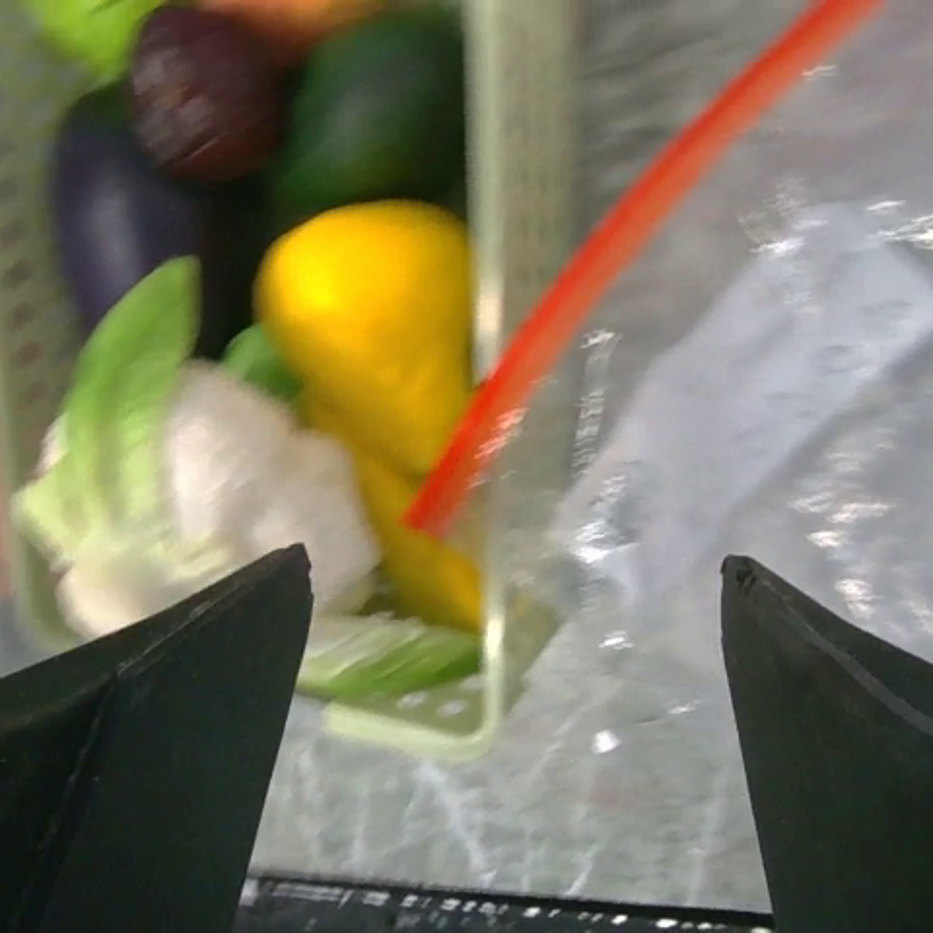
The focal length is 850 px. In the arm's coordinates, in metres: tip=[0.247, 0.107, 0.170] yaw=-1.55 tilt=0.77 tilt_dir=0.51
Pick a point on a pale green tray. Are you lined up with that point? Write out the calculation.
Pale green tray: pixel (8, 86)
Going straight down, the gripper lands at: (722, 429)
Offset right in the picture: about -0.244 m
Offset up in the picture: about 0.120 m
Picture right, in the arm's axes = (cos(yaw), sin(yaw)) = (cos(-1.55), sin(-1.55)) = (0.021, -1.000)
Picture up, in the arm's axes = (-sin(yaw), cos(yaw)) = (1.000, 0.021)
Move = offset right * picture right + offset up * picture up = -0.244 * (0.021, -1.000) + 0.120 * (1.000, 0.021) = (0.115, 0.247) m
New position = tip + move = (0.247, 0.107) + (0.115, 0.247) = (0.362, 0.354) m
Length of the move = sqrt(0.115^2 + 0.247^2) = 0.272 m
Lined up (within 0.02 m)? 0.272 >= 0.02, so no
